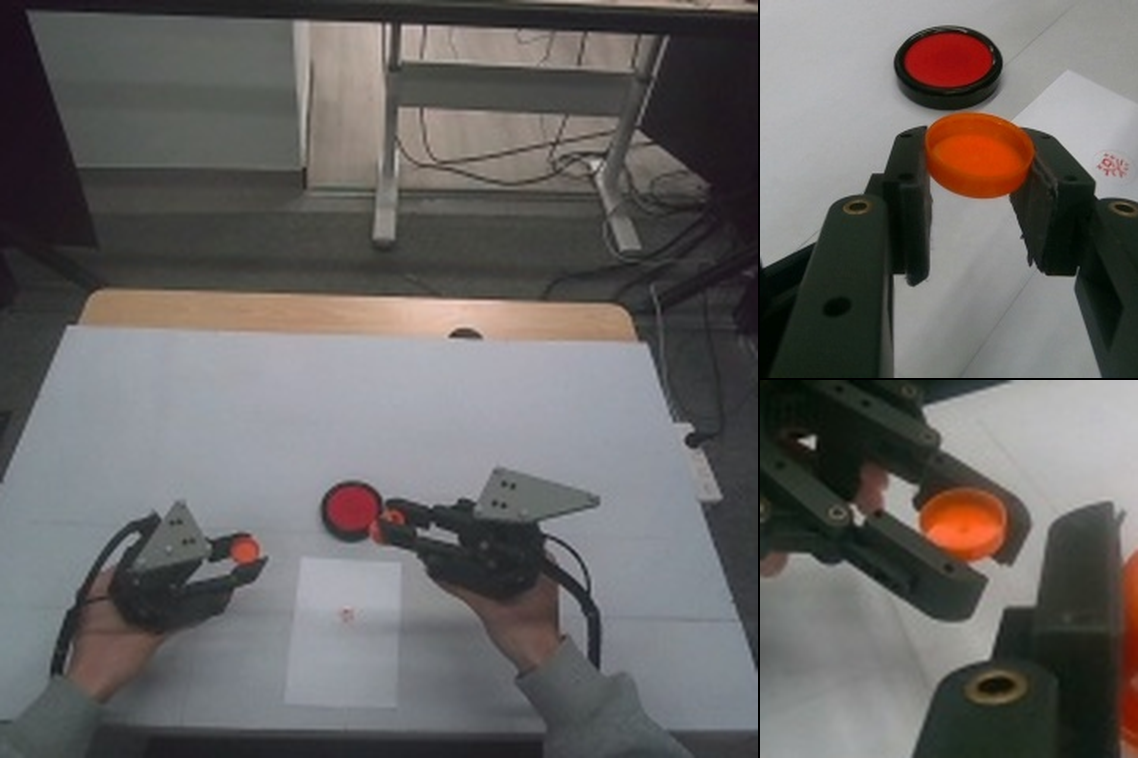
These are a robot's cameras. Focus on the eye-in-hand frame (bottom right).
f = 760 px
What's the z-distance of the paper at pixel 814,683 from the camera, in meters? 0.327 m
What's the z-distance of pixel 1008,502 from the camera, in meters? 0.242 m
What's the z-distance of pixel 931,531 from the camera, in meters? 0.239 m
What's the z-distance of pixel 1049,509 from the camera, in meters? 0.390 m
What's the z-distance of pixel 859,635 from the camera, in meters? 0.346 m
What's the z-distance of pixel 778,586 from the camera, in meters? 0.391 m
